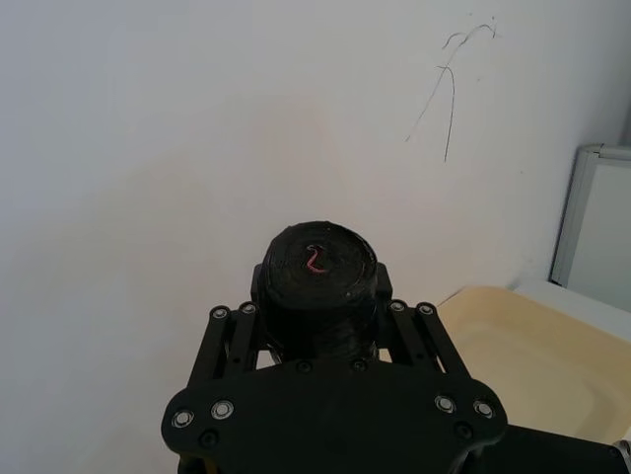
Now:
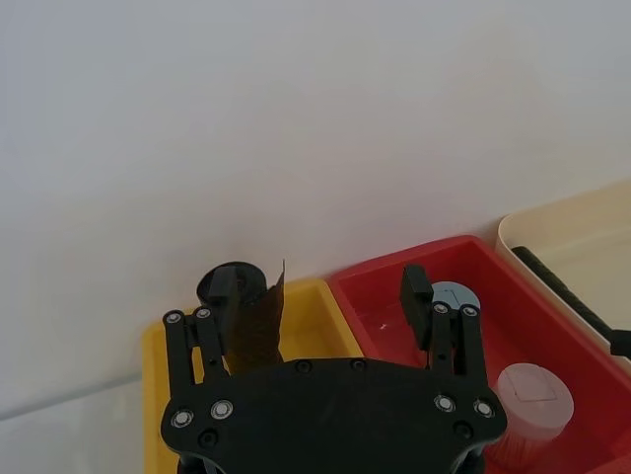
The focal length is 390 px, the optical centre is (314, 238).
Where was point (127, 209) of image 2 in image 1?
out of view
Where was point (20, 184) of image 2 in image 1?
out of view
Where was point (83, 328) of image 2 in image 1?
out of view
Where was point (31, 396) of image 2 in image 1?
out of view
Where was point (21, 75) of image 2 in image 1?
out of view
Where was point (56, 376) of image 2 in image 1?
out of view
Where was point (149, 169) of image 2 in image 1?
out of view
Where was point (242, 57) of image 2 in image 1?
out of view
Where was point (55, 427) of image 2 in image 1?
out of view
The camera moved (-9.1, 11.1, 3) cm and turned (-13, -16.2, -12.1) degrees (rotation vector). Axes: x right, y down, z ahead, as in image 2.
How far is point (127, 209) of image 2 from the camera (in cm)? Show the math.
In image 1: out of view, so can't triangulate
Depth ~ 29.4 cm
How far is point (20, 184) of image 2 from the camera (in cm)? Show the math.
In image 1: out of view, so can't triangulate
Depth ~ 25.9 cm
